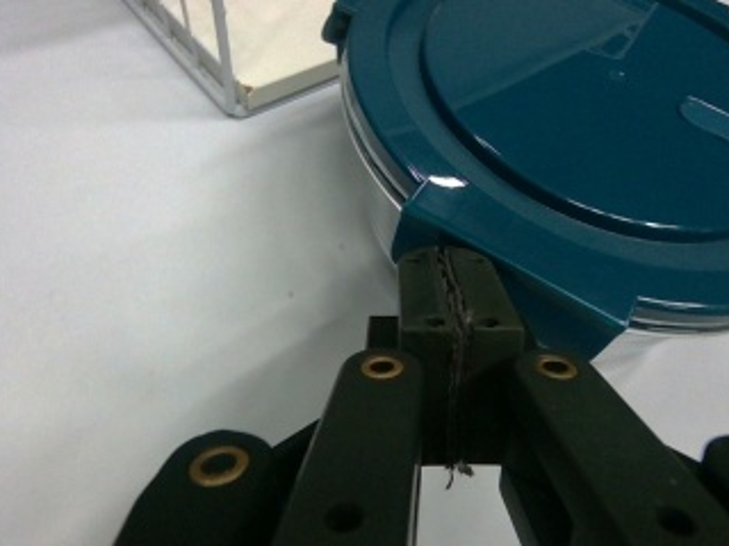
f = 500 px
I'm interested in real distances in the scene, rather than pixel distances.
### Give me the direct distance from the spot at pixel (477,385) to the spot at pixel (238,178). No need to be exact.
140 millimetres

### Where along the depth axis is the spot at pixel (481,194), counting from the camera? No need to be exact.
98 millimetres

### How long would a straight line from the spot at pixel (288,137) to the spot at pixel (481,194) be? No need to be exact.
125 millimetres

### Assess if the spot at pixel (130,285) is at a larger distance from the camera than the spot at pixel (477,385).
Yes

